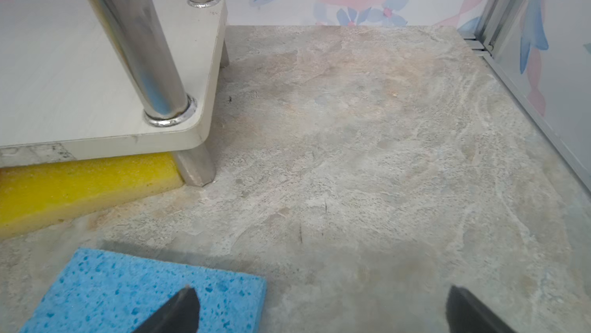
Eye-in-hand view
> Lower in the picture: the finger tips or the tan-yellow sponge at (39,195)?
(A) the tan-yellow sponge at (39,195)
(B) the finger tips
B
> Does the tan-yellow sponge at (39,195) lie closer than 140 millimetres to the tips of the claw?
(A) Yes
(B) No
B
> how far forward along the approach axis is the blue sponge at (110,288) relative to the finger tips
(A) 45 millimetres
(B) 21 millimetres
A
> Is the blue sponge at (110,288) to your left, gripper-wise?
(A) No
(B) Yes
B
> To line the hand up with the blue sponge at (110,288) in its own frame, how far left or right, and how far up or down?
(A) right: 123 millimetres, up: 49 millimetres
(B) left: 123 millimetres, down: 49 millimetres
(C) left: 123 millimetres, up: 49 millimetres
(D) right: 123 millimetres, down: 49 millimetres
B
